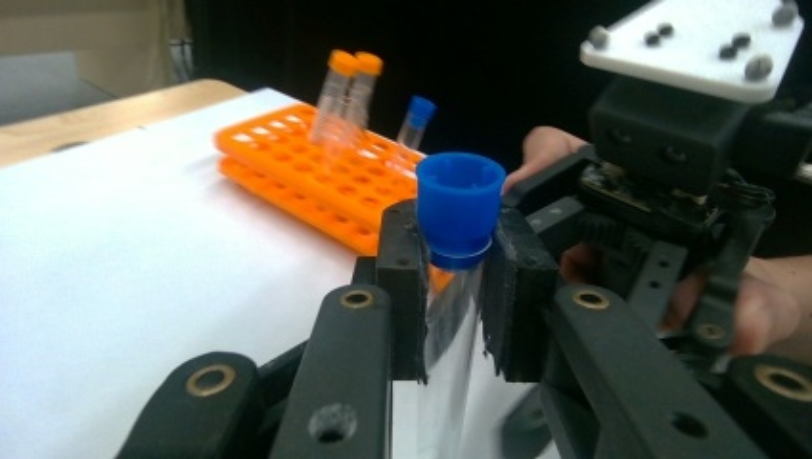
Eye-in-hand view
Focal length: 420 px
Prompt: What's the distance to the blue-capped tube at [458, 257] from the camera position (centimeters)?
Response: It's about 8.6 centimeters away.

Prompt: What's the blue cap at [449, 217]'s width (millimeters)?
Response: About 16 millimeters, judging by the image.

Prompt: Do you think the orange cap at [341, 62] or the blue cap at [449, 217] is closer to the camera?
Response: The blue cap is in front.

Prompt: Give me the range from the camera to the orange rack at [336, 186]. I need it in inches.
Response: That's 13.0 inches.

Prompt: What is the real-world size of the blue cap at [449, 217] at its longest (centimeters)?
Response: 2.4 centimeters, roughly.

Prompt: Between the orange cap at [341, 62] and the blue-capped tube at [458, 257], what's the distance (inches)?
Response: About 11.2 inches.

